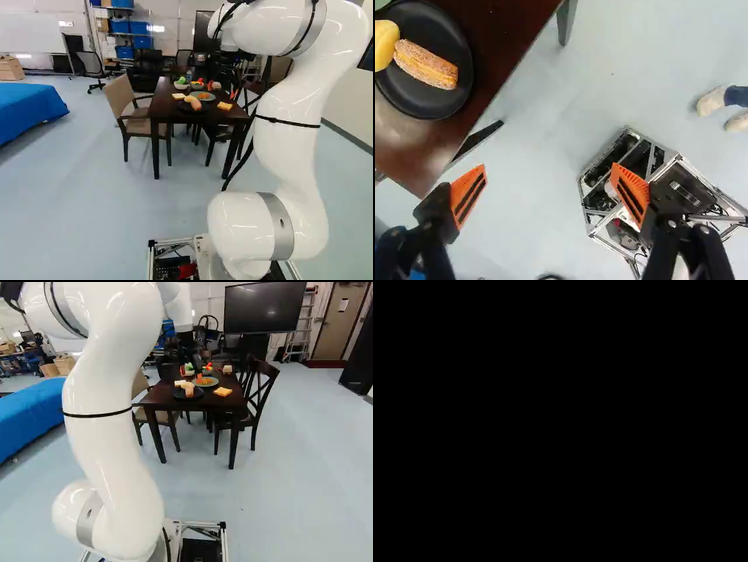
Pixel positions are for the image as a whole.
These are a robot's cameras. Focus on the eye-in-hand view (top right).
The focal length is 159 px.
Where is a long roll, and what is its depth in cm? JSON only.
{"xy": [427, 65], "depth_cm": 31.9}
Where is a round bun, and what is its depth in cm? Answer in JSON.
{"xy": [375, 46], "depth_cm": 31.2}
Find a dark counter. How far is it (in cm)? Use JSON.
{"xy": [505, 10], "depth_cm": 33.2}
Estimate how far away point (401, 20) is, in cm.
33.4
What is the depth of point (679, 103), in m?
1.093
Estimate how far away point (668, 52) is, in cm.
100.0
